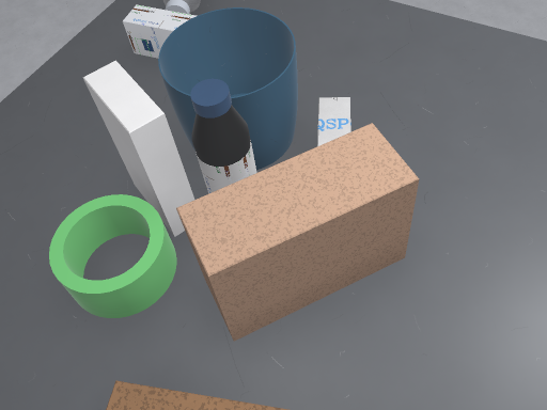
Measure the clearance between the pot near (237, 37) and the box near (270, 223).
about 3.3 inches
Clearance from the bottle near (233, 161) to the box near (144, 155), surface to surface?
about 0.5 inches
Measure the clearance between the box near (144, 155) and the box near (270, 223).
about 2.3 inches
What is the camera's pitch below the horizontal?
about 54°
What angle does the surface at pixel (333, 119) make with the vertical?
about 90°
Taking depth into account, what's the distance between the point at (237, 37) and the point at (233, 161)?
about 7.1 inches
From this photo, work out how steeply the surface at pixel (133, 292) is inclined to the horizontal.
about 90°
